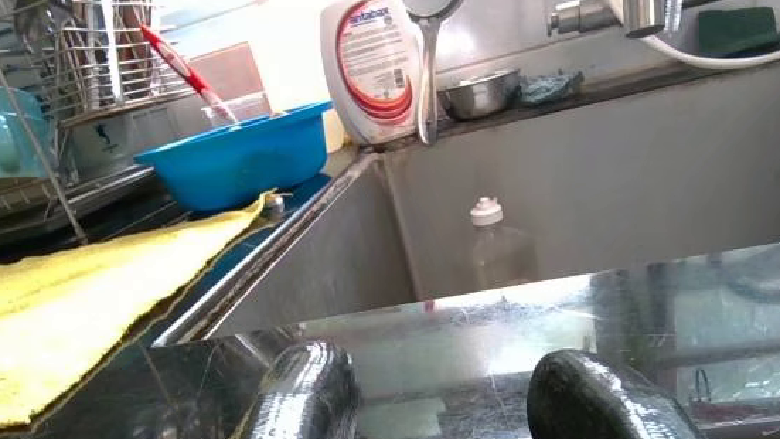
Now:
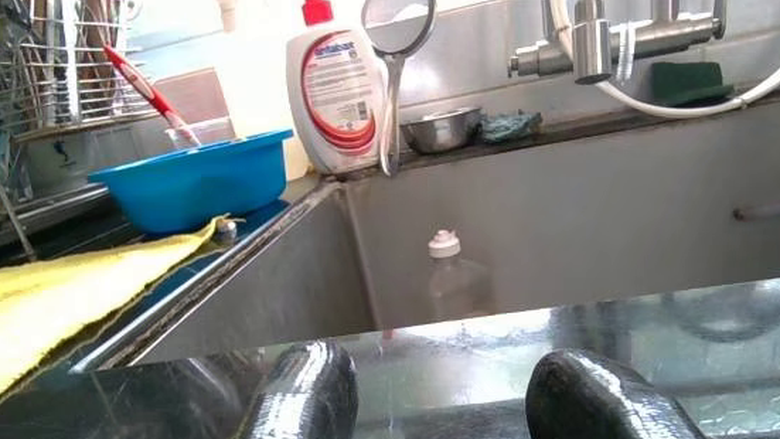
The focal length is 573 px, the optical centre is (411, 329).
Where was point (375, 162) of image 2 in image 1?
[413, 130]
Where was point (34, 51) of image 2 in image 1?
[76, 35]
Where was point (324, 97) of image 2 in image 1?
[360, 66]
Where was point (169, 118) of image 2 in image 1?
[205, 95]
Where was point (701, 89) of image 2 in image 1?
[753, 37]
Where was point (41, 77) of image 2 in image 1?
[84, 60]
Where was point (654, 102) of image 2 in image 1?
[702, 54]
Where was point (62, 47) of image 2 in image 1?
[102, 29]
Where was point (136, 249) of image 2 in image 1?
[188, 228]
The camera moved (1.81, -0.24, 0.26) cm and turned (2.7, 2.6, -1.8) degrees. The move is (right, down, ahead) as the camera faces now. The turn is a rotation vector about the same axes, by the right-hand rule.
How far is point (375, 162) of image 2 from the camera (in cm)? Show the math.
Same point in image 1: (413, 130)
Lens distortion: small
Without the rotation = (413, 130) rotated by (-2.7, -2.6, 1.8) degrees = (393, 159)
Parallax in x = 393 - 375 = 18 px
Pixels from centre = 393 - 411 = -18 px
Depth = (focal length * move right - pixels from centre * move ahead) / parallax = (573 * 1.81 - (-18) * 0.26) / 18 = (1037.13 - (-4.68)) / 18 = 1041.81 / 18 = 57.9 cm
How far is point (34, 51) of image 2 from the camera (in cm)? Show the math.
Same point in image 1: (76, 35)
Lens distortion: small
Without the rotation = (76, 35) rotated by (-2.7, -2.6, 1.8) degrees = (58, 50)
Parallax in x = 58 - 34 = 24 px
Pixels from centre = 58 - 411 = -353 px
Depth = (focal length * move right - pixels from centre * move ahead) / parallax = (573 * 1.81 - (-353) * 0.26) / 24 = (1037.13 - (-91.78)) / 24 = 1128.91 / 24 = 47.0 cm
